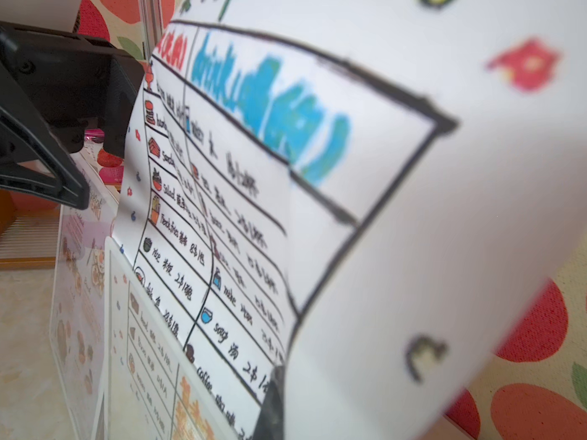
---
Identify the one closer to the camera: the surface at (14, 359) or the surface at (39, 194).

The surface at (39, 194), I think.

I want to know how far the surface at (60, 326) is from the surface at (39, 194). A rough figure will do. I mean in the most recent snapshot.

Straight line: 37cm.

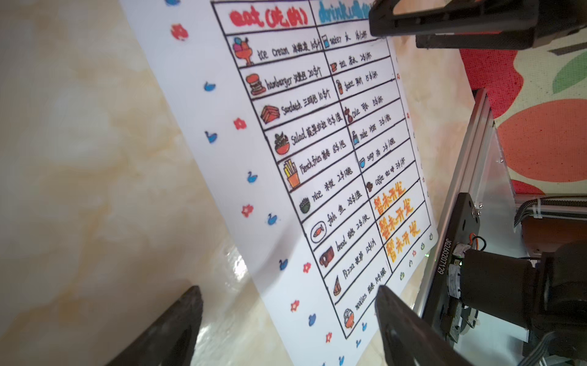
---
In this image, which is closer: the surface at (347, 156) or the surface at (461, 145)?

It's the surface at (347, 156).

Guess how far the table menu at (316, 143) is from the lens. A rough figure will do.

Somewhere near 14cm.

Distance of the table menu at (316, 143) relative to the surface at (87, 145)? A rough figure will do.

Just about 12cm.

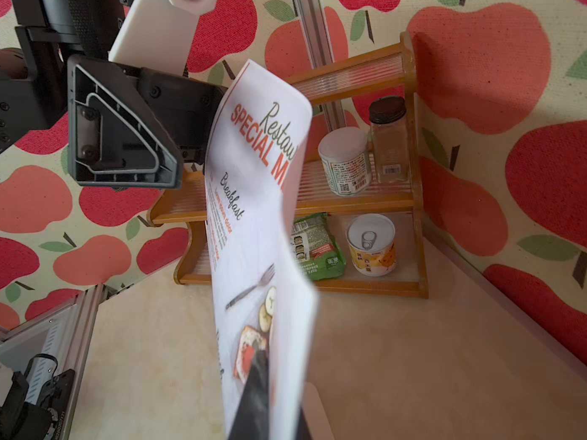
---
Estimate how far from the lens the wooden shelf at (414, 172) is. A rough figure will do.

It's 39cm away.

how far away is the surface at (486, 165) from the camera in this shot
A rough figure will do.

Its depth is about 38cm.

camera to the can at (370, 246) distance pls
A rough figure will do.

46cm from the camera.

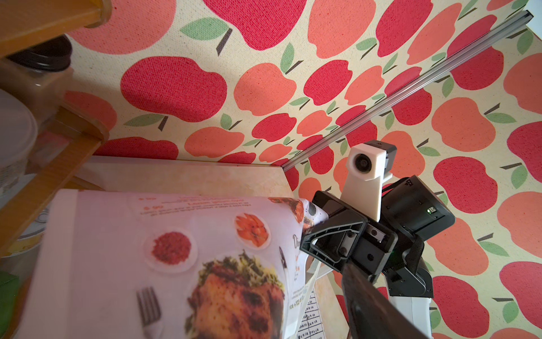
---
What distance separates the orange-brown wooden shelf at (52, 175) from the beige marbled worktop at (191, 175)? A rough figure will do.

Roughly 33cm.

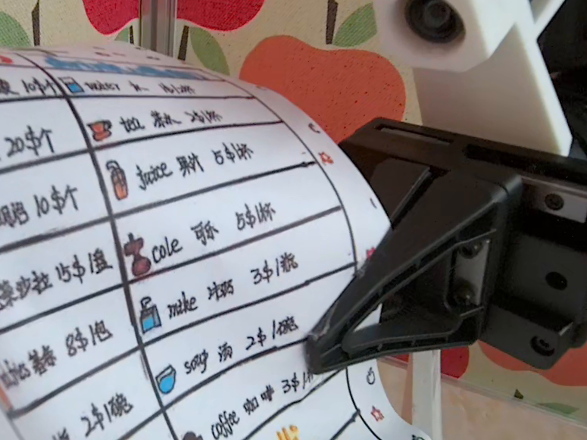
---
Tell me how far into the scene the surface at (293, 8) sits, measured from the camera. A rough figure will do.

59cm, roughly.

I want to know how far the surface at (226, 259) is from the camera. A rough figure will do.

14cm or so.

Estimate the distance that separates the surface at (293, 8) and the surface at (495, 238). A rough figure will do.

They're about 46cm apart.

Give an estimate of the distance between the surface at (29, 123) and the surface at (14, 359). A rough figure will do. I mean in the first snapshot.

My estimate is 49cm.

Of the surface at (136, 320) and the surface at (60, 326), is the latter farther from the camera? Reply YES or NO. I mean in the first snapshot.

YES

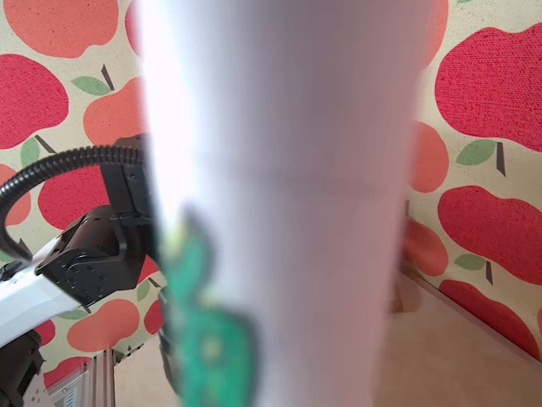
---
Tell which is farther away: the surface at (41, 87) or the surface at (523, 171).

My answer is the surface at (41, 87).

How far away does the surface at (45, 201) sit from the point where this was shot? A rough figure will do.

I'd estimate 66cm.

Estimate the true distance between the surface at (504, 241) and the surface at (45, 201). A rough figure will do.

The distance is about 87cm.

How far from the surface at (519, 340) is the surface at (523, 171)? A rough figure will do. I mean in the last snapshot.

I'd say 30cm.

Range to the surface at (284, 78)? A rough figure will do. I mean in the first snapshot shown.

Roughly 6cm.

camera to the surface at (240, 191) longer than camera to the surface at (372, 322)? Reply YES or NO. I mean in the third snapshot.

NO

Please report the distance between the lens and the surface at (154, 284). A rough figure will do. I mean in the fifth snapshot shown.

I'd say 13cm.

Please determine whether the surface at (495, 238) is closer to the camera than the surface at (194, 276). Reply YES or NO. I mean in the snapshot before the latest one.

NO

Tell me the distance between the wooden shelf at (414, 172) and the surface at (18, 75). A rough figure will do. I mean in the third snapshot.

The distance is about 41cm.

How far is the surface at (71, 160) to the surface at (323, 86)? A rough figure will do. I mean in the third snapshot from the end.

I get 54cm.

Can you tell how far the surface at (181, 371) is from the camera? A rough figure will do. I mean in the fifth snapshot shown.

Its depth is about 13cm.

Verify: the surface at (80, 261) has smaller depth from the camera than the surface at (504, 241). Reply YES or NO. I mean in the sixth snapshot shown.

YES

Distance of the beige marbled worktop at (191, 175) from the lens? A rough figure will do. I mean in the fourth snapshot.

The camera is 51cm from the beige marbled worktop at (191, 175).

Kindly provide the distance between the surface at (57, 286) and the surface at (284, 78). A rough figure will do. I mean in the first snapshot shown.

The distance is about 51cm.

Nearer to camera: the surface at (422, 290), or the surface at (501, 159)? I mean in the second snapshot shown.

The nearer one is the surface at (422, 290).

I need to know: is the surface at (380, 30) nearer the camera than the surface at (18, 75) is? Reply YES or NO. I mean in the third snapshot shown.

NO

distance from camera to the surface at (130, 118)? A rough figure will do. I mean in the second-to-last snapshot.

Somewhere near 13cm.

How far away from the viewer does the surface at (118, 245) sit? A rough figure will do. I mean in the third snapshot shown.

Depth: 69cm.

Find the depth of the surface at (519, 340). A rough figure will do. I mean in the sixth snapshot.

Maybe 55cm.

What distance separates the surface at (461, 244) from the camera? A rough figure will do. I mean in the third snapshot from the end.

Estimated at 66cm.

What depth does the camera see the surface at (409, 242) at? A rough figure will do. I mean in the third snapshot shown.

It's roughly 52cm from the lens.

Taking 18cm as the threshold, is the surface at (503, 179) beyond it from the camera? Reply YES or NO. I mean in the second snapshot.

YES

